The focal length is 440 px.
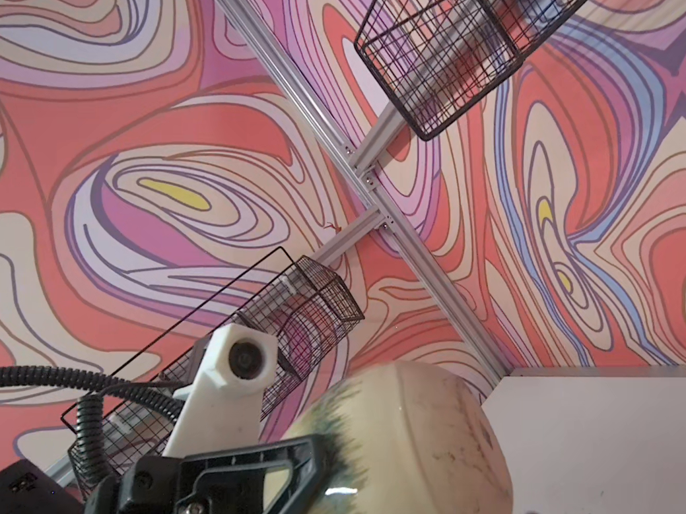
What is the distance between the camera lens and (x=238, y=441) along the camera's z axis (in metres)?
0.25

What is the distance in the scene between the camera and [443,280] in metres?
0.82

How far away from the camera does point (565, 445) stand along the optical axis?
1.641 ft

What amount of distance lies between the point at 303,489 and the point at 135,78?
769 millimetres

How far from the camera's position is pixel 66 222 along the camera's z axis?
71.6 cm

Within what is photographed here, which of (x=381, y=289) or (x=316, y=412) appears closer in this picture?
(x=316, y=412)

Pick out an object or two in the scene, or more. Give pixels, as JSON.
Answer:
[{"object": "mug", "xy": [436, 454]}]

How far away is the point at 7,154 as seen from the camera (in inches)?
28.25

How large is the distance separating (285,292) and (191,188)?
0.21m

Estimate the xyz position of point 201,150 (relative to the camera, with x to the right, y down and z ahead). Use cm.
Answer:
(-21.5, -15.7, 78.5)

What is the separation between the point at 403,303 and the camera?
82.1 centimetres

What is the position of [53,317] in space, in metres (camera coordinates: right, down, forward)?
(-0.376, 0.080, 0.685)

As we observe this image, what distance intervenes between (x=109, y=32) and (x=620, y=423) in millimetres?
902

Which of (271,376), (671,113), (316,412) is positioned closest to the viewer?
(316,412)

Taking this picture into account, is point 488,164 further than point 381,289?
No

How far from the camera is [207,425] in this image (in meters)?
0.24

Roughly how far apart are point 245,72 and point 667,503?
0.84 metres

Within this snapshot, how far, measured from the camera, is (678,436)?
38.2 cm
